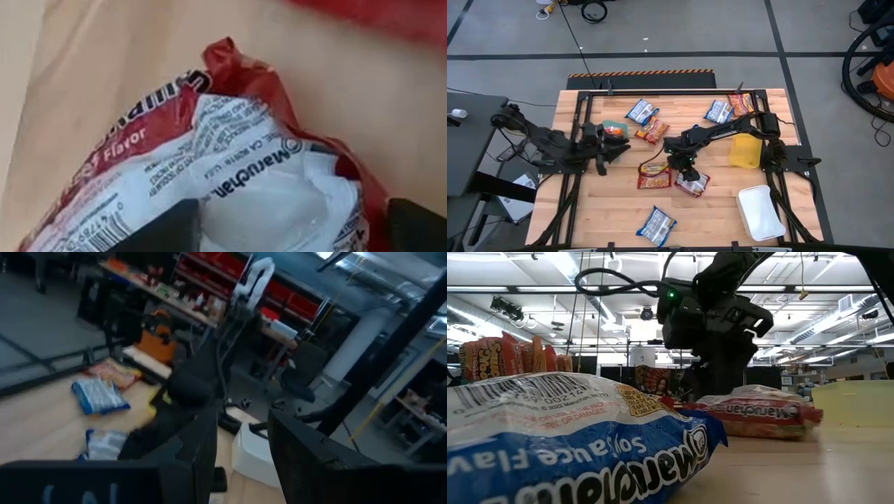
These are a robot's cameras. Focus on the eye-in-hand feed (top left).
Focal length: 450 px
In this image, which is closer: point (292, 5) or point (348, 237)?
point (348, 237)
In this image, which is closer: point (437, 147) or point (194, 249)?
point (194, 249)
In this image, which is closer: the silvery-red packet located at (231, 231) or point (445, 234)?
point (445, 234)
